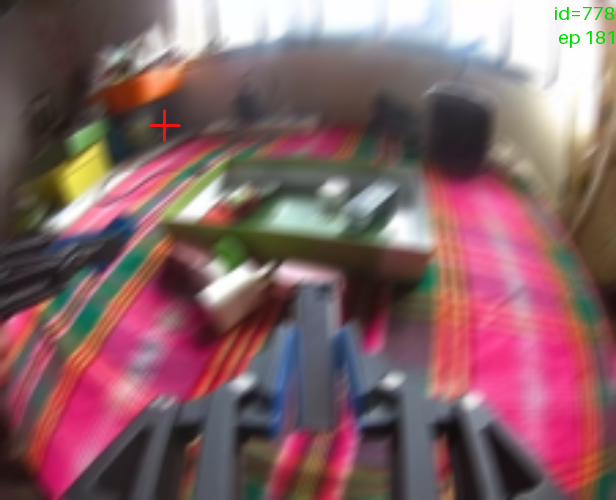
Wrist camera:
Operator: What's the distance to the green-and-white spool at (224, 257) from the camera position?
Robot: 19.5 cm from the camera.
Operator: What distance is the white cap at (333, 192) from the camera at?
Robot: 26.5 cm from the camera.
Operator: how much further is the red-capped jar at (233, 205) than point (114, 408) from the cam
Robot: The red-capped jar at (233, 205) is farther by 11.9 cm.
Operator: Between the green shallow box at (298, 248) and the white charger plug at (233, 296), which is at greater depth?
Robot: The more distant is the green shallow box.
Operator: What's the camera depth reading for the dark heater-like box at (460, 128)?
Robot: 31.6 cm, roughly.
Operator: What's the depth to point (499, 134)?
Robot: Close to 43.0 cm.
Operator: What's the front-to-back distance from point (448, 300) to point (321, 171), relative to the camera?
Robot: I'd say 12.8 cm.
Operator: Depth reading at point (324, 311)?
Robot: I'd say 12.4 cm.
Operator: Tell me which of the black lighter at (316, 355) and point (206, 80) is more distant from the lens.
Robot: That would be point (206, 80).
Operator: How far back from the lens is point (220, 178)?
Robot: The depth is 31.8 cm.
